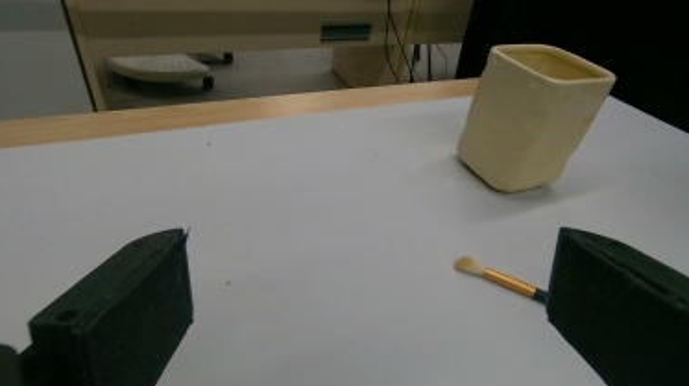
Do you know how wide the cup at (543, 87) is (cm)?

9.7 cm

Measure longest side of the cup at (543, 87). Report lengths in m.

0.138 m

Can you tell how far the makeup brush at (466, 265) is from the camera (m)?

0.287 m

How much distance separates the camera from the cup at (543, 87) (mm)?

296 mm

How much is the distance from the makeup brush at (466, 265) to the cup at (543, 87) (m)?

0.145 m

